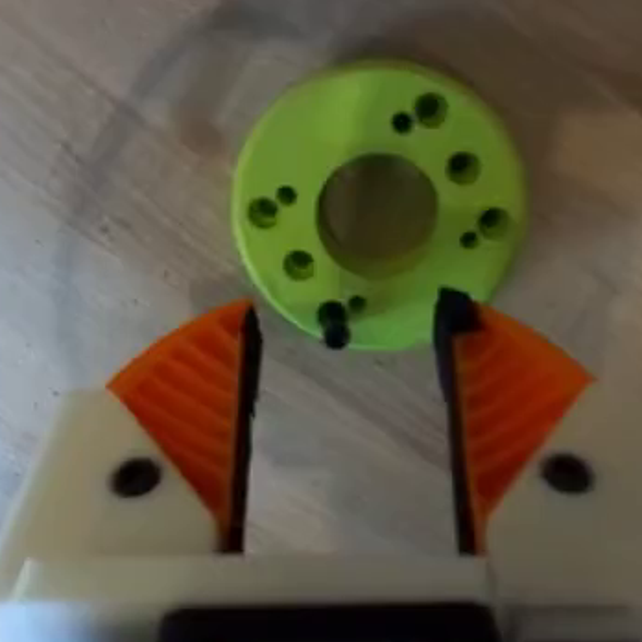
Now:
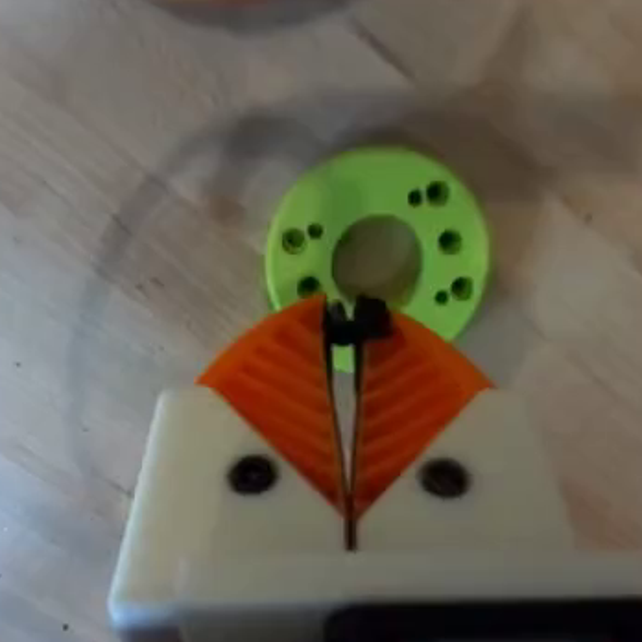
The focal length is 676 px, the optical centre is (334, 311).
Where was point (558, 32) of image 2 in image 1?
out of view
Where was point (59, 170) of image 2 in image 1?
out of view
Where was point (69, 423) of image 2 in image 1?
[34, 386]
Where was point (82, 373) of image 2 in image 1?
[43, 331]
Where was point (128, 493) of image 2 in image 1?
hidden
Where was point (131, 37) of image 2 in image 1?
out of view
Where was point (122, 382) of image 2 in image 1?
[91, 342]
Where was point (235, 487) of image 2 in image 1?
on the gripper
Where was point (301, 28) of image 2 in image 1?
out of view
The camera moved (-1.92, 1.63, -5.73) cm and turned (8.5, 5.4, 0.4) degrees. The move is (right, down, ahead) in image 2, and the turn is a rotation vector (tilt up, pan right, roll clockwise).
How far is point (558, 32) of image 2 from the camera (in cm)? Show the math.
Match in image 1: out of view, so can't triangulate
Depth by eye ≈ 26.4 cm
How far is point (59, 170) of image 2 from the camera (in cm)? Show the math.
Match in image 1: out of view, so can't triangulate
Depth by eye ≈ 26.5 cm
